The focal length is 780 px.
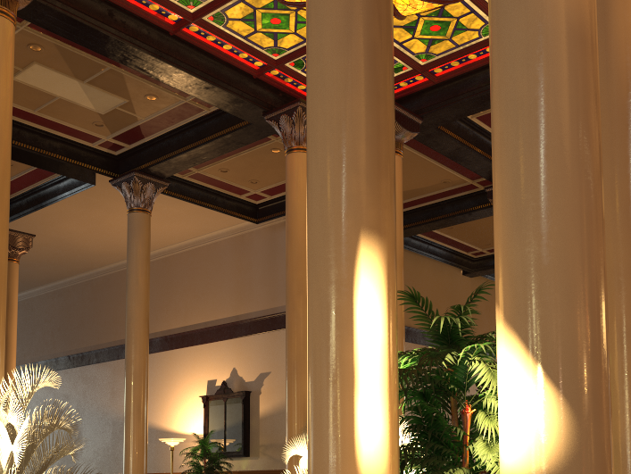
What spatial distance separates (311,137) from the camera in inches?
124

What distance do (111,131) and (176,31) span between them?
120 inches

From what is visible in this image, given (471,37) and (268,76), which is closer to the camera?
(471,37)

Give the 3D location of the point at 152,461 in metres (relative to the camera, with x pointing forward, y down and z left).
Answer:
(16.75, 4.90, 3.57)

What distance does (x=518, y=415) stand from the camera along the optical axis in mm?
2266

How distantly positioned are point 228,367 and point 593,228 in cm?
1382

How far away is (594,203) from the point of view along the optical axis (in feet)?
7.95

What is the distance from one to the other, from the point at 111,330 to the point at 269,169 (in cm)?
760

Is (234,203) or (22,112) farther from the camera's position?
(234,203)

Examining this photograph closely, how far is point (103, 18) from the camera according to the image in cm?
887

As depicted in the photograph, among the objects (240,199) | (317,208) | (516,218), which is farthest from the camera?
(240,199)

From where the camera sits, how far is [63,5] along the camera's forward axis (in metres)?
8.56

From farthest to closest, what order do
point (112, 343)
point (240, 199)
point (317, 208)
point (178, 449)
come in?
1. point (112, 343)
2. point (178, 449)
3. point (240, 199)
4. point (317, 208)

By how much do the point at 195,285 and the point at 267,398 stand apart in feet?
11.1

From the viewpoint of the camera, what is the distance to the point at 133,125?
460 inches

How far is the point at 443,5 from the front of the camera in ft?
28.5

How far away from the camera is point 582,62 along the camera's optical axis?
2.53m

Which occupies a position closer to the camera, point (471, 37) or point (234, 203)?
point (471, 37)

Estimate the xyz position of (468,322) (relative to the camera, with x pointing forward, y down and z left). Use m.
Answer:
(3.40, 0.37, -0.68)

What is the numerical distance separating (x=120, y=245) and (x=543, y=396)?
1626 cm

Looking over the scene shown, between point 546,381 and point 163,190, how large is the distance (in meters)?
11.7

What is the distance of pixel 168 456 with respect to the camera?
647 inches

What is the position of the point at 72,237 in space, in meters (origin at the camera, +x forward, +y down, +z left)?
(17.07, 0.05, 5.10)
